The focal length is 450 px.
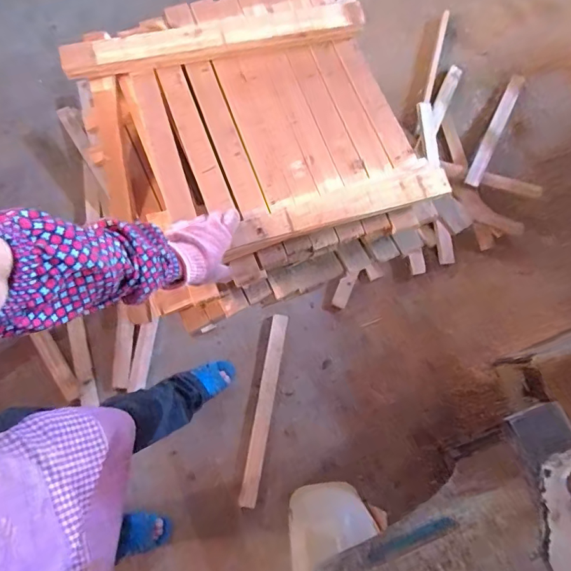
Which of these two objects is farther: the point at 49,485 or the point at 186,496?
the point at 186,496

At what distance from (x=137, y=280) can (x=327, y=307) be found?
2.836 feet

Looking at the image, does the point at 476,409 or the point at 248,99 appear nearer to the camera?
the point at 248,99

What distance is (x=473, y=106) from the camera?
5.495 ft

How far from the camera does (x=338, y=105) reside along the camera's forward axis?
783 millimetres

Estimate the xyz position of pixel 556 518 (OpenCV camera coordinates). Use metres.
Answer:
(0.251, 0.216, 0.416)

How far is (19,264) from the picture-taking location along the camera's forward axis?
0.34 metres

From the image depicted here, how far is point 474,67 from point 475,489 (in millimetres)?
1470

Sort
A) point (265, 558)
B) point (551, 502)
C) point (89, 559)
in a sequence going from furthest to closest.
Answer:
point (265, 558) > point (89, 559) > point (551, 502)

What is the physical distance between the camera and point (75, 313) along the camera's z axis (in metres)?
0.43

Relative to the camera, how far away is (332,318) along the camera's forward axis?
4.216ft

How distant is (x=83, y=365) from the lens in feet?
4.20

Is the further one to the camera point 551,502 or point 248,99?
point 248,99

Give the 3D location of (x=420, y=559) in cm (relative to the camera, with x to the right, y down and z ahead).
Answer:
(19.7, 39.9, 65.2)

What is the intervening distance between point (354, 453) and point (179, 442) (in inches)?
19.10

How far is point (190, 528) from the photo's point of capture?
1.20 m

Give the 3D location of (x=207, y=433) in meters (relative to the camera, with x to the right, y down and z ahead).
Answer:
(-0.217, 0.413, 1.247)

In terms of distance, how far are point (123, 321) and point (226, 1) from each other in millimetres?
875

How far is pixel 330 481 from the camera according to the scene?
3.985 feet

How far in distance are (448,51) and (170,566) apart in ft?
6.25

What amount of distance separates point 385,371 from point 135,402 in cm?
71.2

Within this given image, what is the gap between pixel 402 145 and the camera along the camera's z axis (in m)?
0.77

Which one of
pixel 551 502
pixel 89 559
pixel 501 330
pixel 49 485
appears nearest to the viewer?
pixel 551 502
